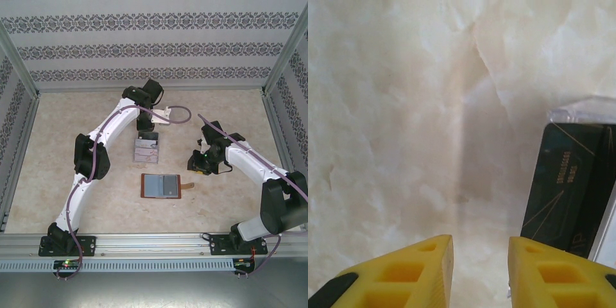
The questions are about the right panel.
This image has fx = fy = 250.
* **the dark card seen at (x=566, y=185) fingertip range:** 4.8 cm
